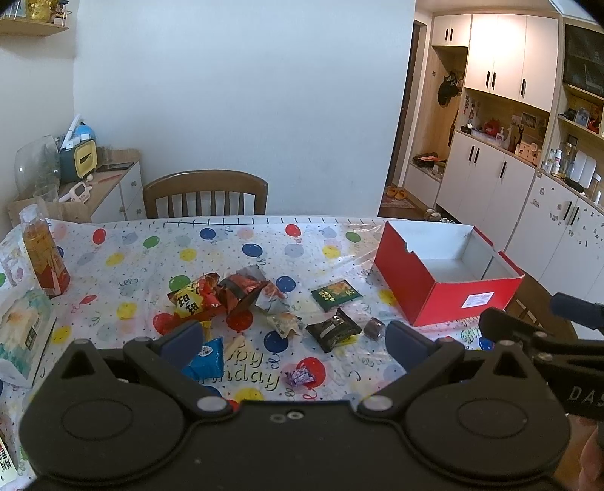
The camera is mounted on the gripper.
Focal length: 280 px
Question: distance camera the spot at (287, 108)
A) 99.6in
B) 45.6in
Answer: B)

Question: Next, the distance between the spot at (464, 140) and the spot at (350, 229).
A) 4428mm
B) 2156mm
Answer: B)

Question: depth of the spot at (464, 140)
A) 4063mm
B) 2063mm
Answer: B)

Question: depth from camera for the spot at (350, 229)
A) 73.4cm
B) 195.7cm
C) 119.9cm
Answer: A)

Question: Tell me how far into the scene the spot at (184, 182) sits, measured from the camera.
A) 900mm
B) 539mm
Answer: A)

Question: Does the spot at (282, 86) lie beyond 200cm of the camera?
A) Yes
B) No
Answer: B)

